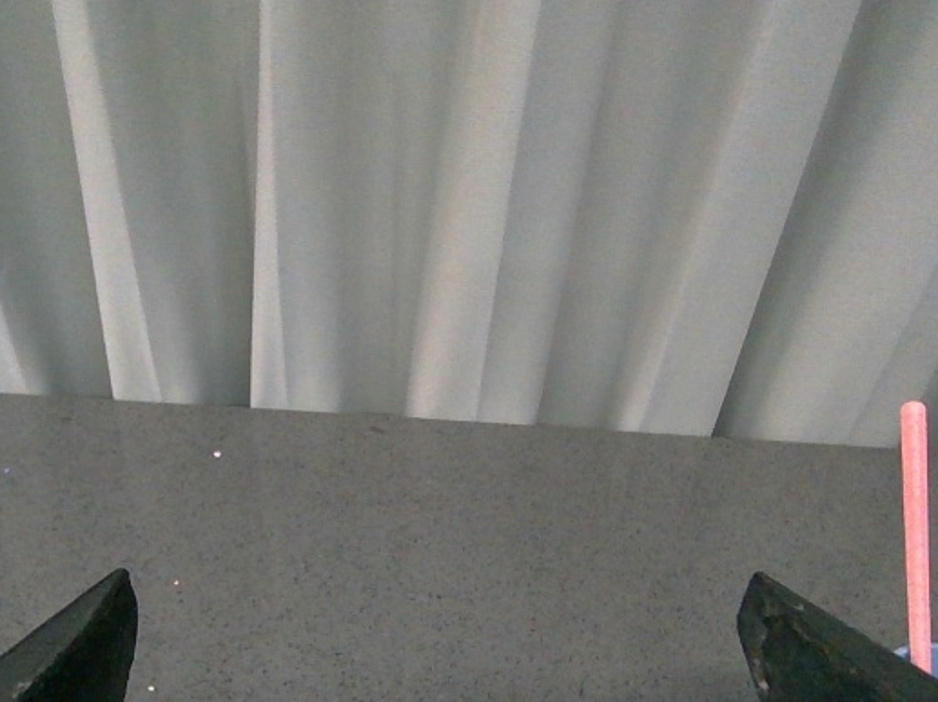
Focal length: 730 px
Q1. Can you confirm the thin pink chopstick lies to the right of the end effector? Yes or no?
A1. Yes

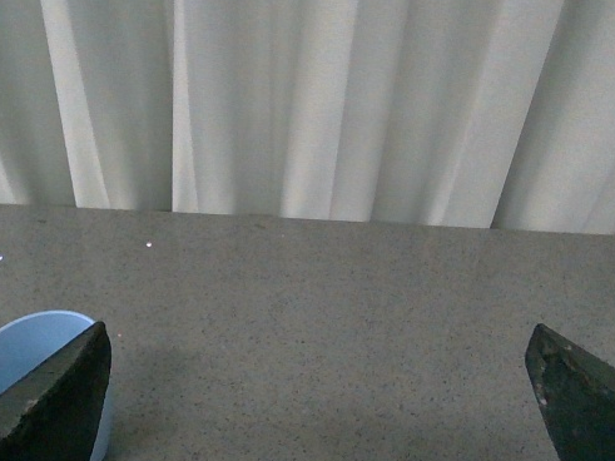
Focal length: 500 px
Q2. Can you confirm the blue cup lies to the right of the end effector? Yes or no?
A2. No

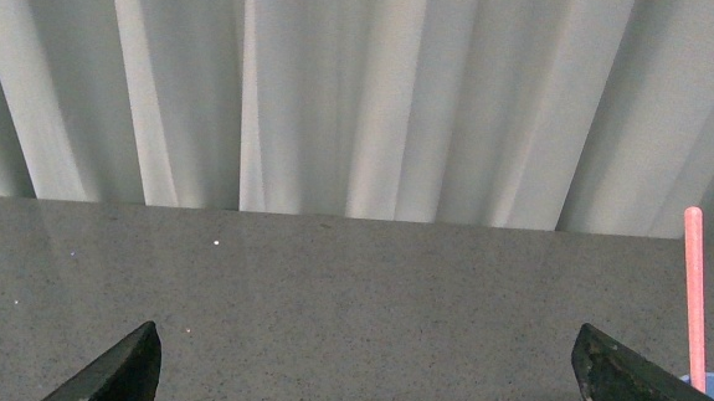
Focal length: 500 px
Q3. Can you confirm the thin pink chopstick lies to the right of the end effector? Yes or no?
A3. Yes

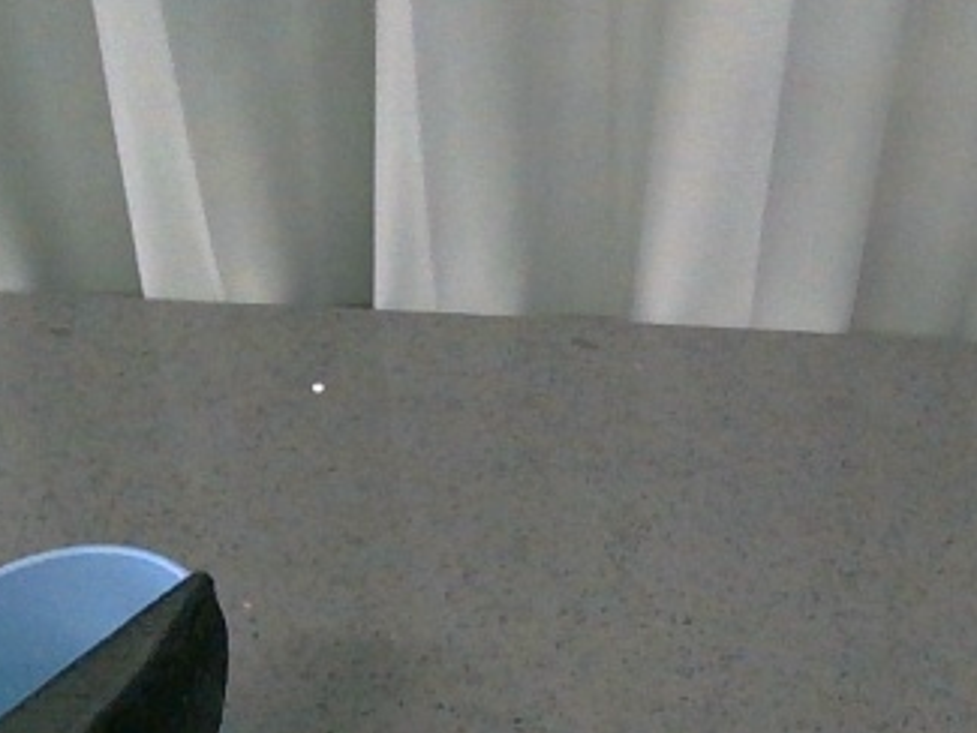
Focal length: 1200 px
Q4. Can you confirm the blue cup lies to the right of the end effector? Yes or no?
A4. No

